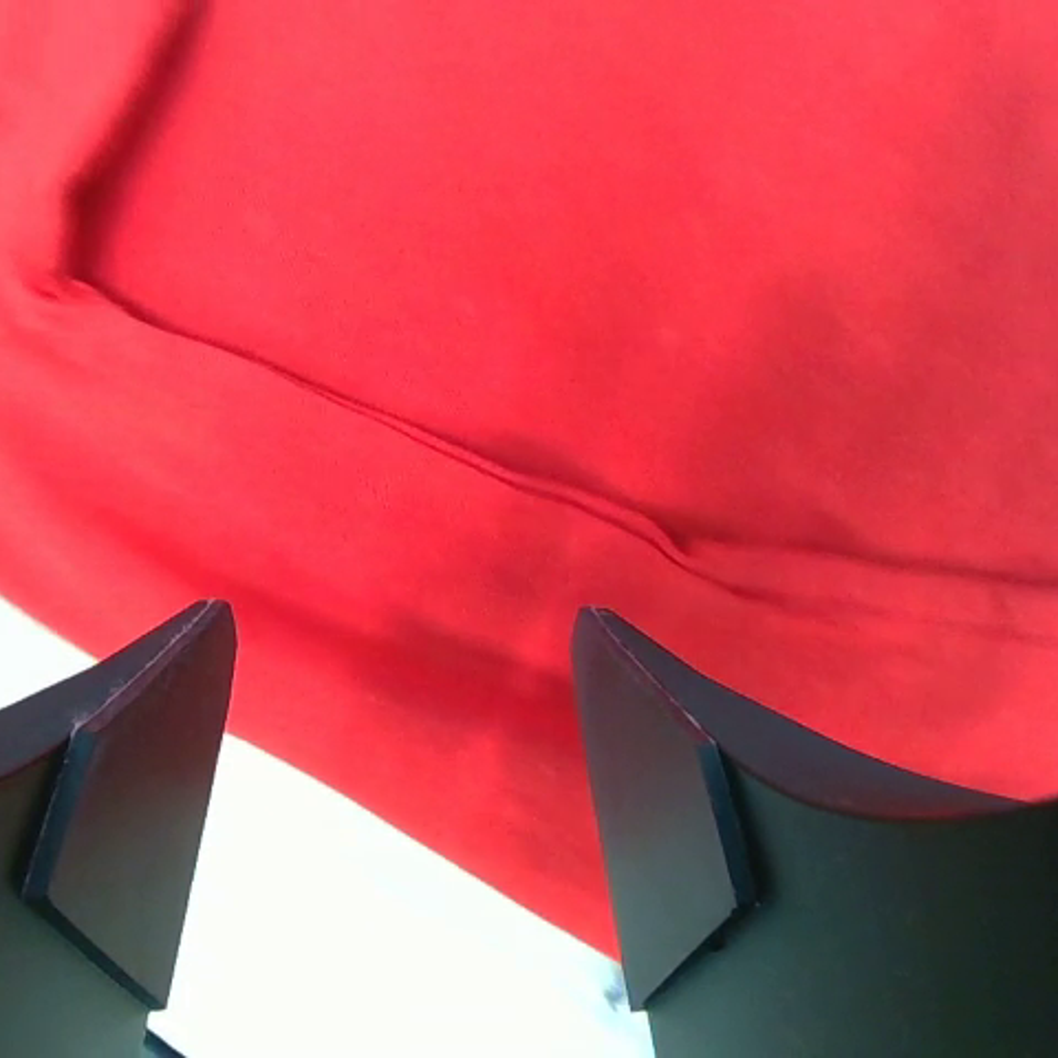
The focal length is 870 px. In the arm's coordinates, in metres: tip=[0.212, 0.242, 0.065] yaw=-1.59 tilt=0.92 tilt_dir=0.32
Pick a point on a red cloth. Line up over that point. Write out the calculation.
Red cloth: at (587, 287)
Going straight down, the gripper lands at: (489, 602)
Offset right in the image ≈ 0.022 m
Offset up in the image ≈ 0.068 m
Image right, in the arm's axes = (cos(yaw), sin(yaw)) = (cos(-1.59), sin(-1.59)) = (-0.019, -1.000)
Image up, in the arm's axes = (-sin(yaw), cos(yaw)) = (1.000, -0.019)
Move = offset right × image right + offset up × image up = 0.022 × (-0.019, -1.000) + 0.068 × (1.000, -0.019) = (0.068, -0.023) m
Goal = tip + move = (0.212, 0.242) + (0.068, -0.023) = (0.280, 0.219) m
Length of the move = √(0.068² + (-0.023)²) = 0.072 m
Lined up to begin with (within 0.02 m)? 0.072 ≥ 0.02, so no
